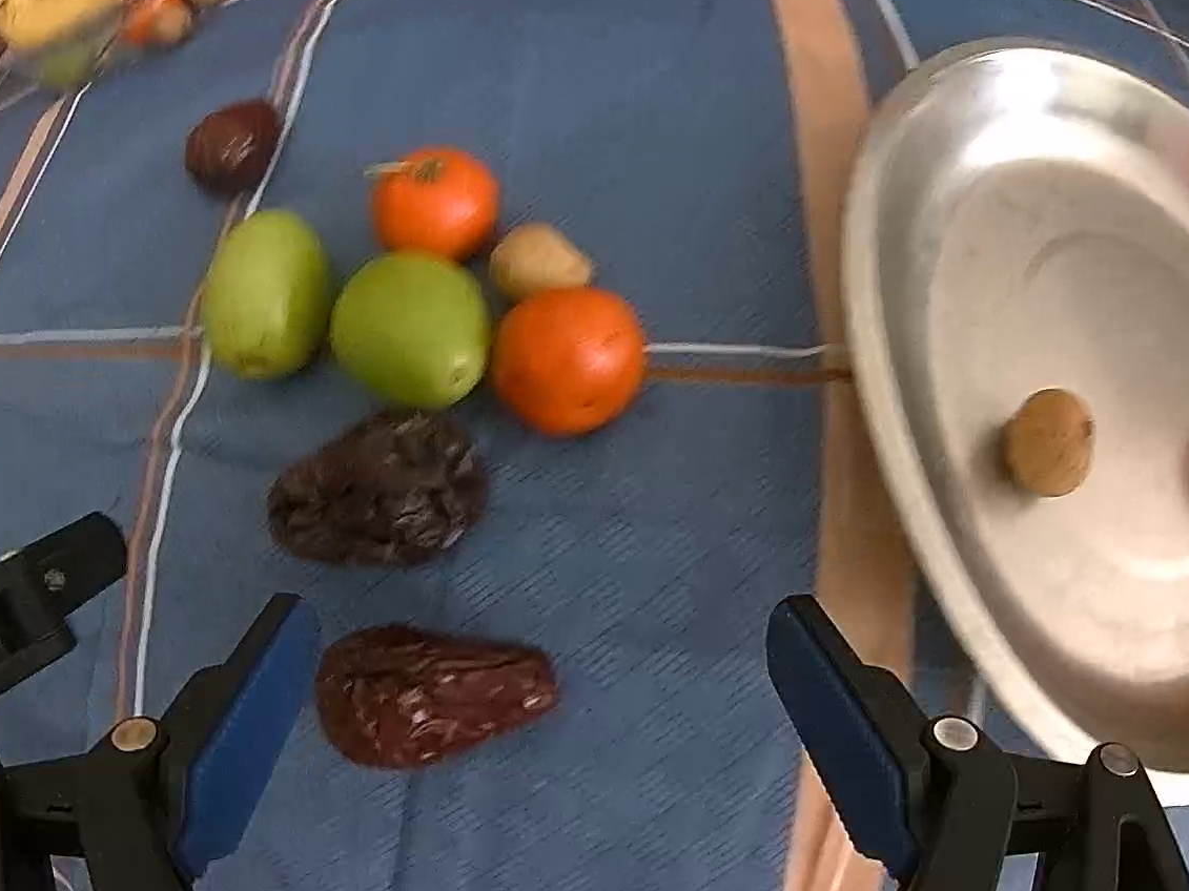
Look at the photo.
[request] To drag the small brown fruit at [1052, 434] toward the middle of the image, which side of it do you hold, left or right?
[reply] left
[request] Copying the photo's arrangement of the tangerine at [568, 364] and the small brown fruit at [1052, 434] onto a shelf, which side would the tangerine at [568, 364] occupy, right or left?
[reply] left
